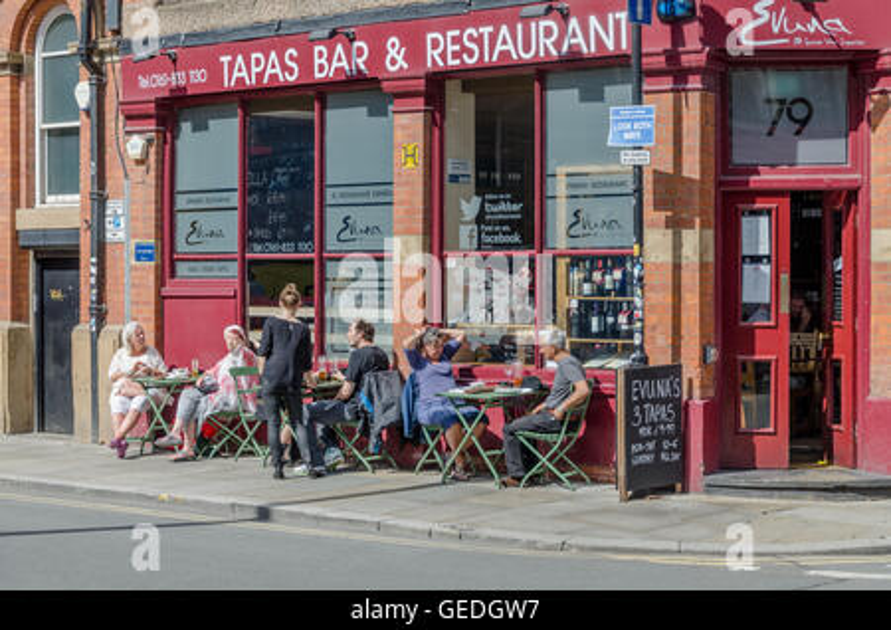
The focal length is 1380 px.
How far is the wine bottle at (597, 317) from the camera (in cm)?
1322.7
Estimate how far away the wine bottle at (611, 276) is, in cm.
1313.3
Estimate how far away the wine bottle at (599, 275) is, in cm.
1320.3
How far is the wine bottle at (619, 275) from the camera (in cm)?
1306.2
